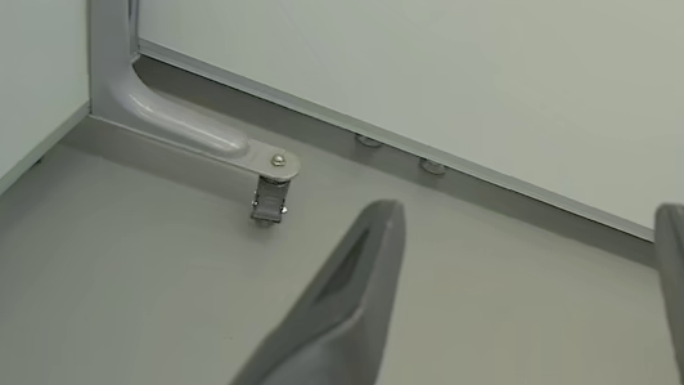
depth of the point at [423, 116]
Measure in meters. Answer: 0.811 meters.
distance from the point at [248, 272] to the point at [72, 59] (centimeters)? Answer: 26.9 centimeters.
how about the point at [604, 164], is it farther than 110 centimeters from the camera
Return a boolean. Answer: False
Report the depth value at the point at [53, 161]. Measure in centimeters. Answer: 80.4 centimeters.
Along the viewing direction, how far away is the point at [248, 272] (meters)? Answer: 0.735 meters.
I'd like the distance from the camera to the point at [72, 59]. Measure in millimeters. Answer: 693 millimeters.
